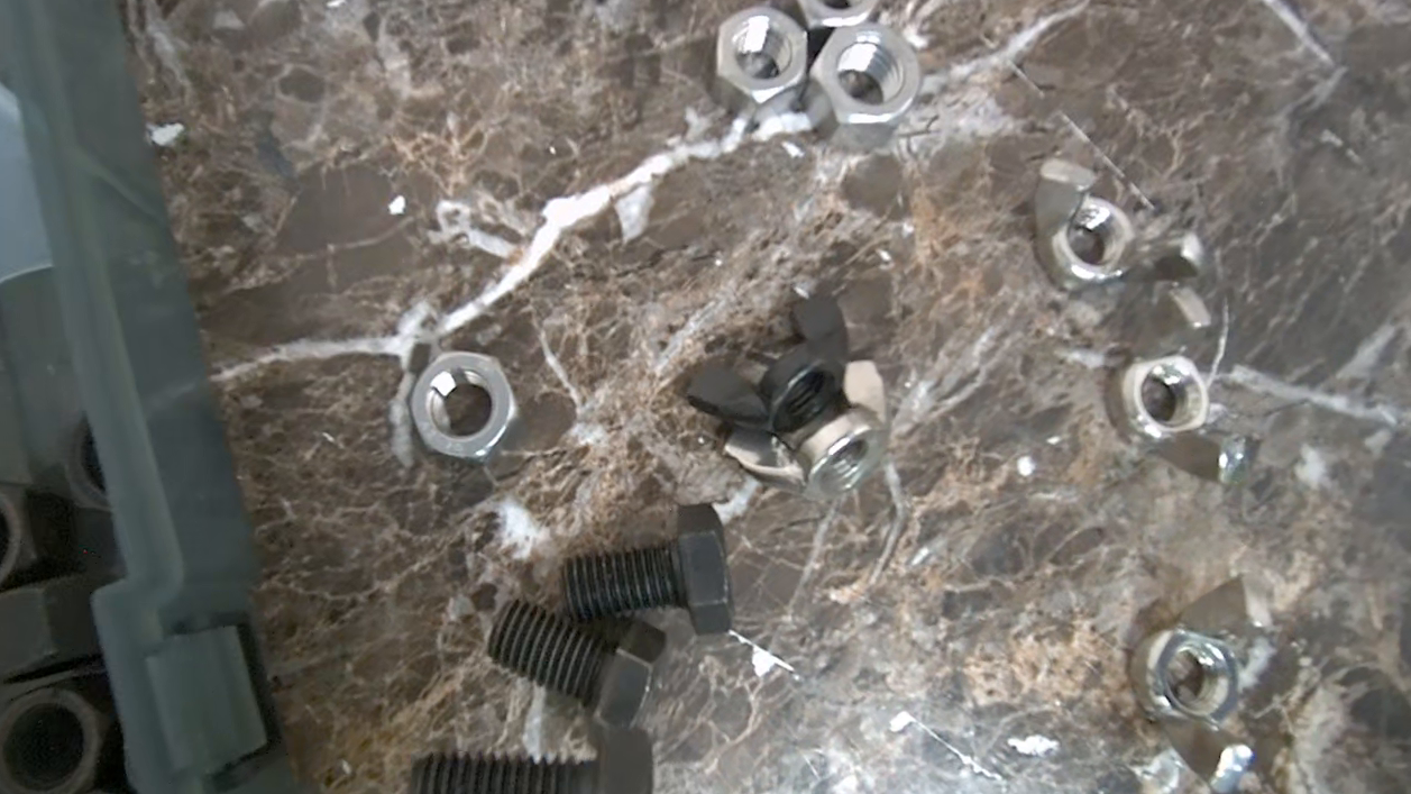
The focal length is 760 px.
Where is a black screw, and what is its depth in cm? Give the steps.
Location: (660, 574)
Edge pixels: (563, 574), (728, 568)
Apparent size = √((728 - 563)² + (574 - 568)²) = 165 px
Physical size ≈ 3.3 cm
Distance = focal length × physical size / apparent size = 760 × 3.3 / 165 = 15.2 cm
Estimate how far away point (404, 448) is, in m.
0.167
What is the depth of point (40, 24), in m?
0.132
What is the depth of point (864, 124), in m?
0.173
